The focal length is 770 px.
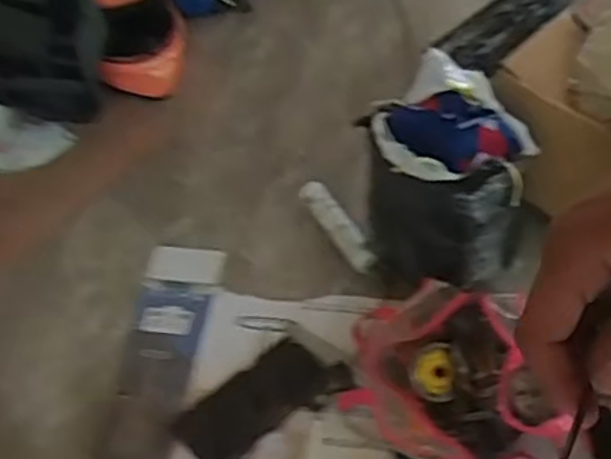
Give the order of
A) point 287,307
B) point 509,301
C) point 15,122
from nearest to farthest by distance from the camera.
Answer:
point 509,301 < point 287,307 < point 15,122

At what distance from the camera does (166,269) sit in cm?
153.6

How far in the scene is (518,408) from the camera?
1235mm

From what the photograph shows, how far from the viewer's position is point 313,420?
1.310 metres

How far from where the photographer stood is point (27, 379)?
4.809 ft

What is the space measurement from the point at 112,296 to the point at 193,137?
1.681 ft

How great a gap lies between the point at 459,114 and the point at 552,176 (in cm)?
18.4

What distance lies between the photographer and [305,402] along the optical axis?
133.1cm

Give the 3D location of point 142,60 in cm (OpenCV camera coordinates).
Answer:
(-34.7, -36.0, 175.1)

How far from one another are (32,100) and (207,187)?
0.384 metres

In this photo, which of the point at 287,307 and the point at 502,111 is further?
the point at 287,307

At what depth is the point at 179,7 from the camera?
1.880 meters

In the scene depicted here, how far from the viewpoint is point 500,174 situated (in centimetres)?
120.8

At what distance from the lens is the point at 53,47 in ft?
5.440

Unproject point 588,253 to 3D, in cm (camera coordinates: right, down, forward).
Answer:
(11.3, 0.9, 30.0)

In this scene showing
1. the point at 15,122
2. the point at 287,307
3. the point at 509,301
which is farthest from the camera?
the point at 15,122

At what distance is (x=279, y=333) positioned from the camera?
144.6cm

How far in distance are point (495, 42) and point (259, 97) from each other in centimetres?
56.8

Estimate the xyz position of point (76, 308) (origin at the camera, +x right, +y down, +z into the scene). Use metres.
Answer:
(-0.429, 0.152, 1.509)

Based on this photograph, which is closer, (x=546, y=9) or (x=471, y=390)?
(x=471, y=390)

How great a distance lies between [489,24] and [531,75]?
505 mm

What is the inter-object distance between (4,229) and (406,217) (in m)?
0.908

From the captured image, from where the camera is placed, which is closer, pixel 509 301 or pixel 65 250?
pixel 509 301
